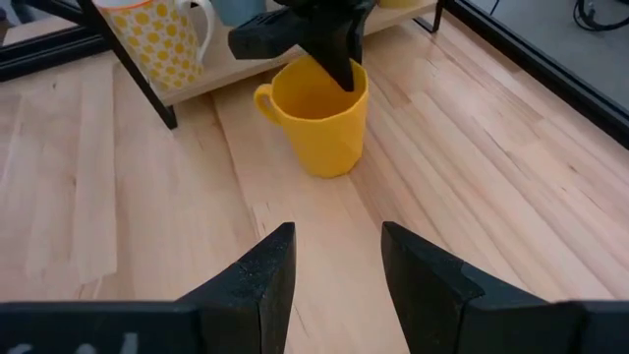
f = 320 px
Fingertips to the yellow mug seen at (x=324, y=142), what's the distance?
0.187 m.
